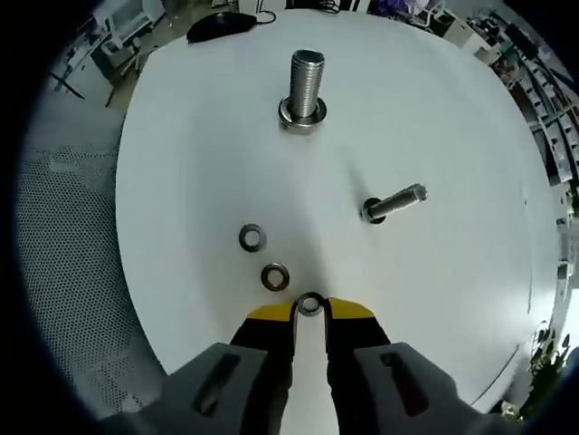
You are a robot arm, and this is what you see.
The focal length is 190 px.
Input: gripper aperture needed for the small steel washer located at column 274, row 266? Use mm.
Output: About 19 mm across.
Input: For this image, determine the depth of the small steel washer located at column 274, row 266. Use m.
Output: Close to 0.126 m.
